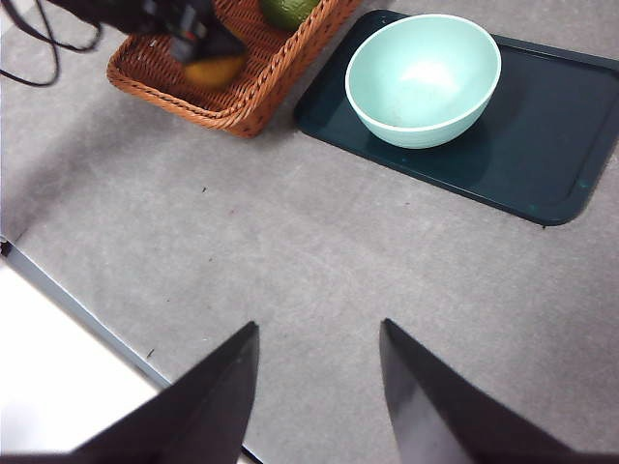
Question: quick check: the basket or the black tray closer to cam?
Answer: black tray

Question: How wide does the mint-green bowl measure (mm)? Number only.
Answer: 120

Question: Using depth, how far is the black tray at (529,159) from the mint-green bowl at (422,77) (mm)? Number only.
Answer: 122

